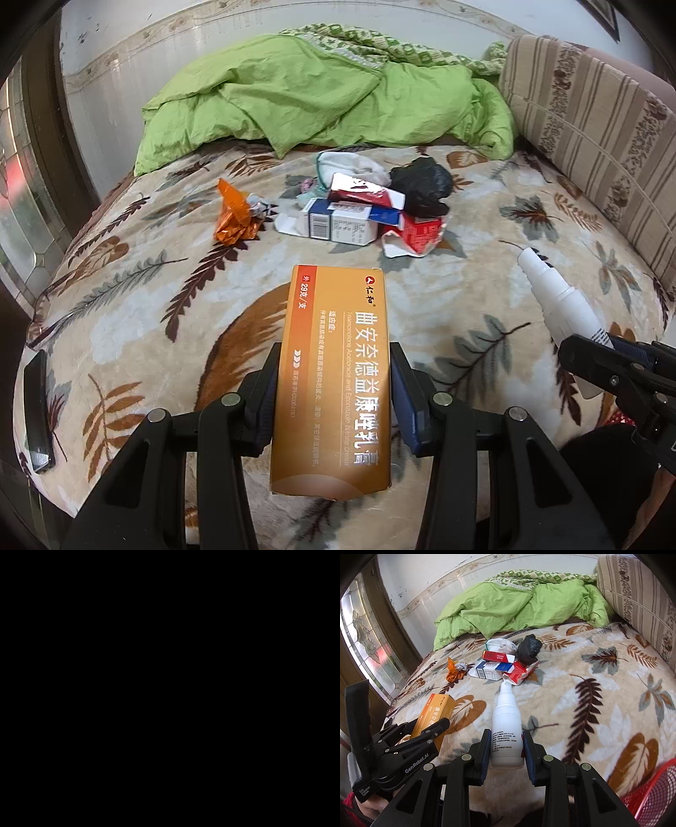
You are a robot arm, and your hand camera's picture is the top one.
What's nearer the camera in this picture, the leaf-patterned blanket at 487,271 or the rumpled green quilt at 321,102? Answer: The leaf-patterned blanket.
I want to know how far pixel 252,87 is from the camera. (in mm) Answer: 430 mm.
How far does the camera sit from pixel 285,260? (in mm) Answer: 277 mm.
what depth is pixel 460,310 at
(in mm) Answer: 219 mm.
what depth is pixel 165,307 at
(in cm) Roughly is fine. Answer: 23 cm.
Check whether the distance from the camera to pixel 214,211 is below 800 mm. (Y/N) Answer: Y.
